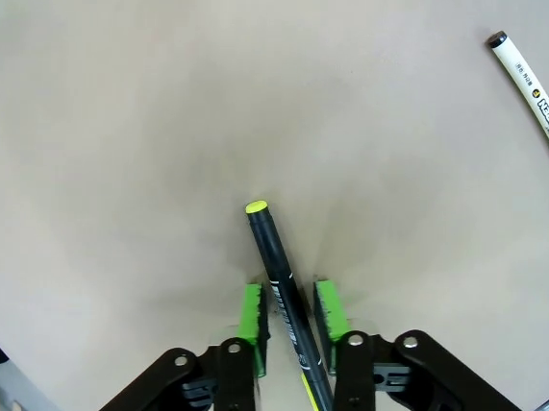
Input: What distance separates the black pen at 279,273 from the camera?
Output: Approximately 14.5 centimeters.
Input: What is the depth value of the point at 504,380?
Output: Approximately 17.6 centimeters.
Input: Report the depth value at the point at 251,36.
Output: Approximately 12.7 centimeters.
